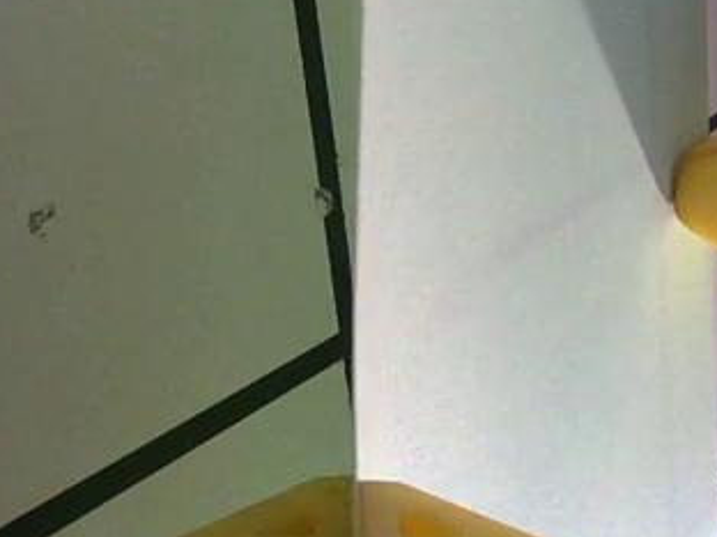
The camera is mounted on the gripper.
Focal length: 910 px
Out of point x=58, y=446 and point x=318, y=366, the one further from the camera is point x=318, y=366.
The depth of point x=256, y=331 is 12 centimeters.
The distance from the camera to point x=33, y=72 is 9 centimeters.
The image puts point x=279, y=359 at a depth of 12 centimeters.
